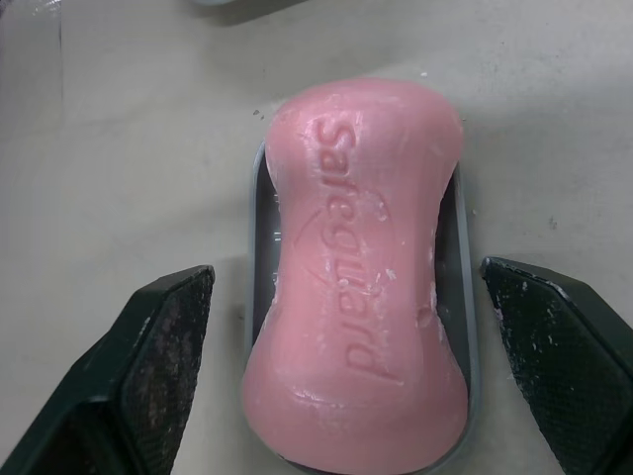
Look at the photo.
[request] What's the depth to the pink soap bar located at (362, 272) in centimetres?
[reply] 7.5 cm
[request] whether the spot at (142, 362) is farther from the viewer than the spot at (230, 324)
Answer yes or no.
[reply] no
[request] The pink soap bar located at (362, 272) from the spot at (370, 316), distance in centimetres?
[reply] 0.8 cm
